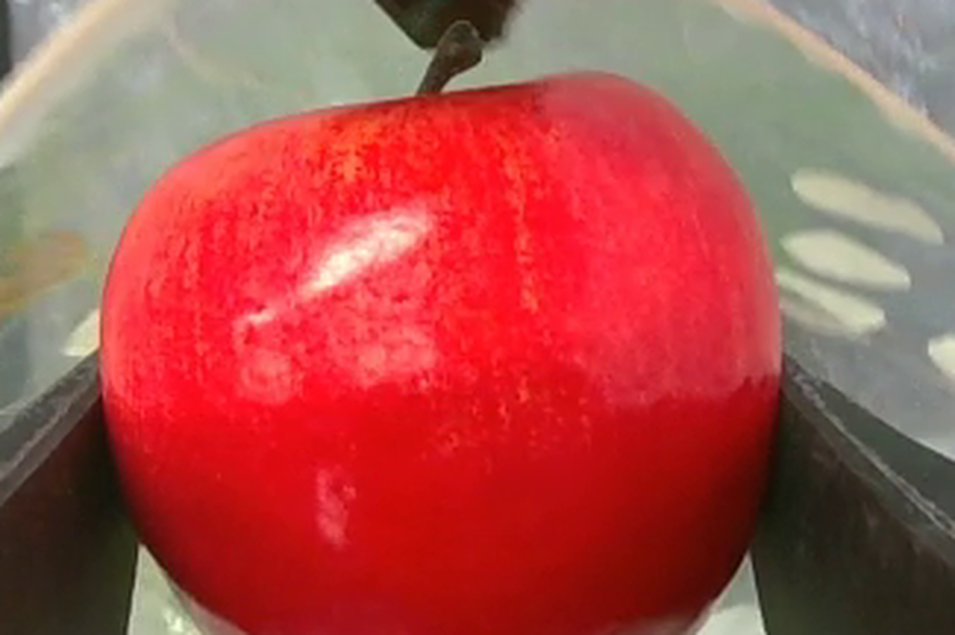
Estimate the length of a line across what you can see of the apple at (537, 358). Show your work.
Real size ≈ 7.4 cm
Endpoints: (148, 546), (768, 248)
Size in the image = √((768 - 148)² + (546 - 248)²) = 688 px
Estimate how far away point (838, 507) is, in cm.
10.6
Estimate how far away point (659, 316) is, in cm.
11.1
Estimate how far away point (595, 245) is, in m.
0.11
